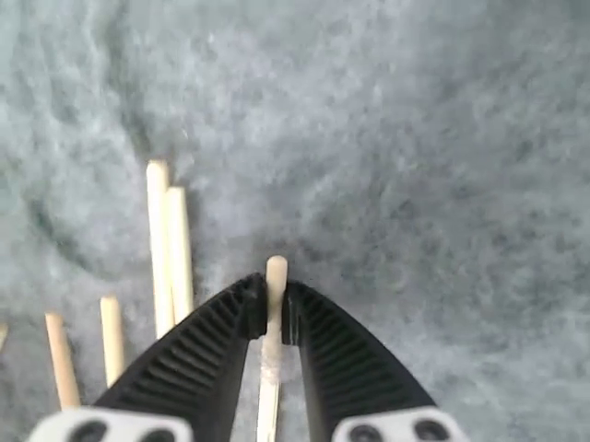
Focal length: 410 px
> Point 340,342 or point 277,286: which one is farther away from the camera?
point 277,286
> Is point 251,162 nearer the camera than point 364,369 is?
no
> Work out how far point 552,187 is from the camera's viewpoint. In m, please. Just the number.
0.108
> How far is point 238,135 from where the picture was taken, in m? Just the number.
0.118
